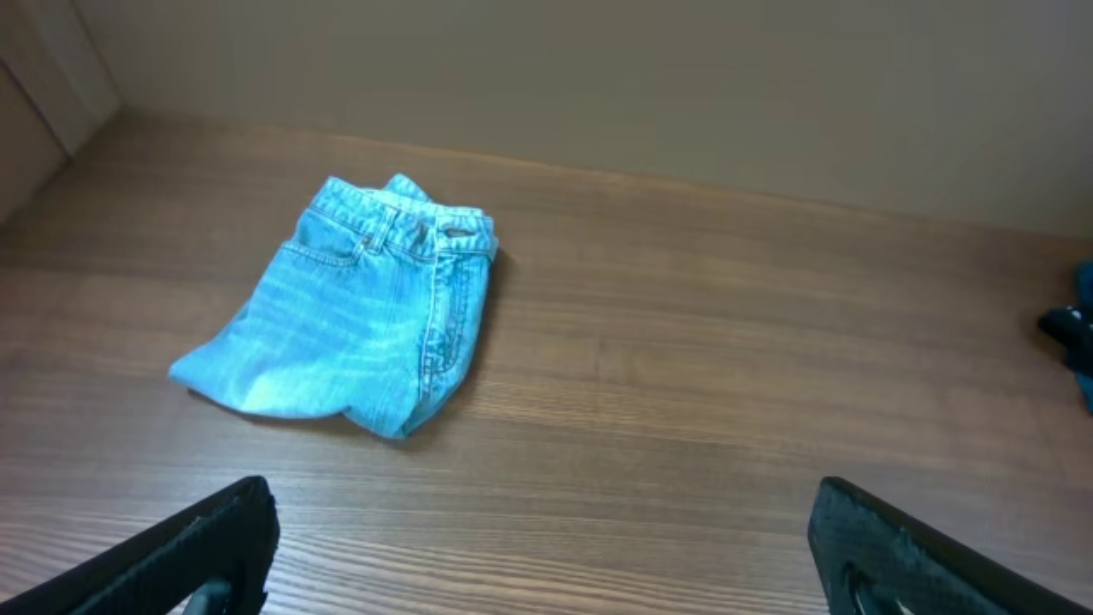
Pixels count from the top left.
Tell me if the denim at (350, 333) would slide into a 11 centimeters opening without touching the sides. No.
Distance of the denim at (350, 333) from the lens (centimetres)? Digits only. 51.4
